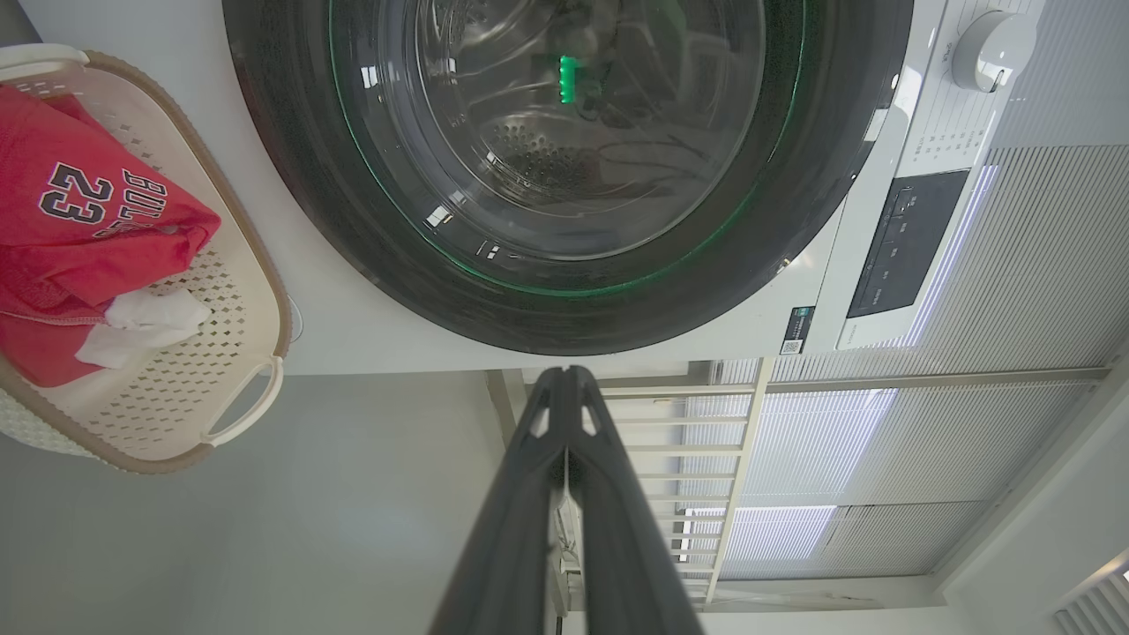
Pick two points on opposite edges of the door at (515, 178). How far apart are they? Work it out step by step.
True span ≈ 46.9 cm
Edge pixels: (282, 178), (854, 178)
Span in pixels = 854 − 282 = 572 px
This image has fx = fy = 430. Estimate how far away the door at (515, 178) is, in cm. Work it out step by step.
Distance = focal length × true span ÷ span in pixels = 430 × 46.9 ÷ 572 = 35.3 cm
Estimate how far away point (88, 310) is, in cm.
31.3
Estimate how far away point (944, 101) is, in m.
0.345
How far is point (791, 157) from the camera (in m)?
0.339
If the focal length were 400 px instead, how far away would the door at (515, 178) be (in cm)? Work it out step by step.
Distance = focal length × true span ÷ span in pixels = 400 × 46.9 ÷ 572 = 32.8 cm
